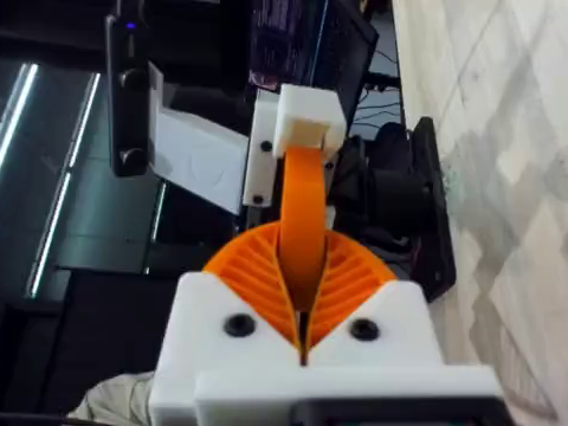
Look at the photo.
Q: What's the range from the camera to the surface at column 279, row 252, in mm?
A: Maybe 175 millimeters.
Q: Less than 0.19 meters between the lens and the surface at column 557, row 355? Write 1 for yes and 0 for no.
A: 0
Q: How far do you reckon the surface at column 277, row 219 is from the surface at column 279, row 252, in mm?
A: Looks like 129 millimeters.
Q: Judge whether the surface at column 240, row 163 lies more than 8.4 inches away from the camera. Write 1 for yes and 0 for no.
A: 1
